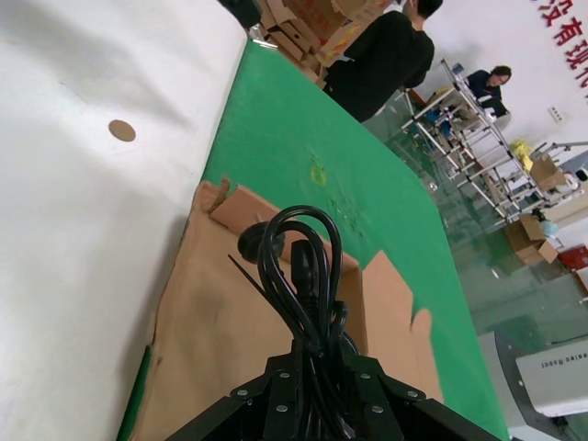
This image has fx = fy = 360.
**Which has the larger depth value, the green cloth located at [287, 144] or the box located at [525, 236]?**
Of the green cloth located at [287, 144] and the box located at [525, 236], the camera is farther from the box.

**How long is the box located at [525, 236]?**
The longest measurement of the box located at [525, 236] is around 0.58 meters.

